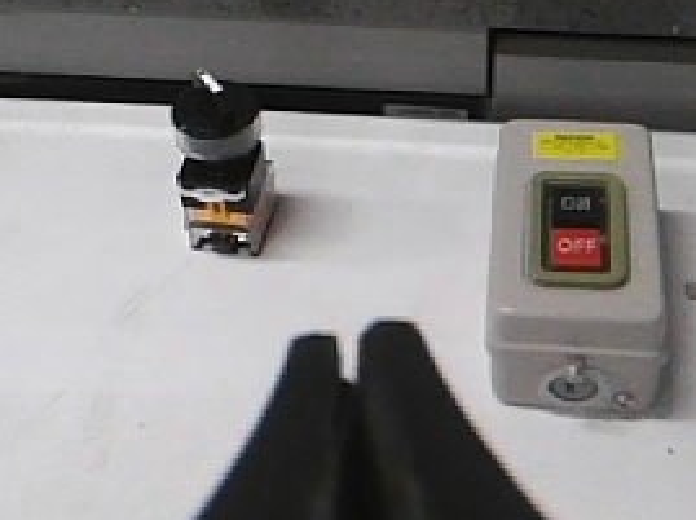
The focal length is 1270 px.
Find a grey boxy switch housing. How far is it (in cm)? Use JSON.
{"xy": [578, 309], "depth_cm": 41.4}
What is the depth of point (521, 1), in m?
0.514
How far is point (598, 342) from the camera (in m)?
0.416
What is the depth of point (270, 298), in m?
0.492
